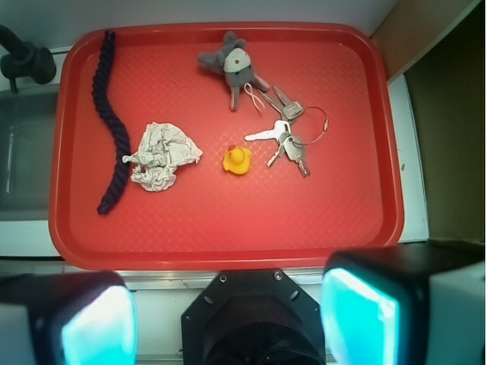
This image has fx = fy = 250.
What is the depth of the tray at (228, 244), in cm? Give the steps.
Real size ≈ 29.0 cm
Edges: (219, 22), (228, 269)
Apparent size = √((228 − 219)² + (269 − 22)²) = 247 px
Distance from the camera = focal length × real size / apparent size = 250 × 29.0 / 247 = 29.4 cm
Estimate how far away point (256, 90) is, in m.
0.300
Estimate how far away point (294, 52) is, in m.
0.308
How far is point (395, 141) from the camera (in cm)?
28.5
